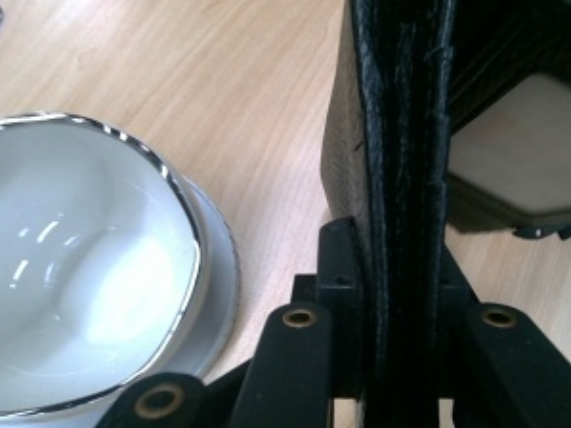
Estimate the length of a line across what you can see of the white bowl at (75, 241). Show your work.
Physical size ≈ 12.6 cm
Opposite edges: (82, 117), (82, 407)
Size in pixels = 407 − 117 = 290 px
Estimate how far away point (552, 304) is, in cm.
26.7
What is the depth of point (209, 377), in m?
0.24
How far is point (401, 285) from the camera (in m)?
0.08
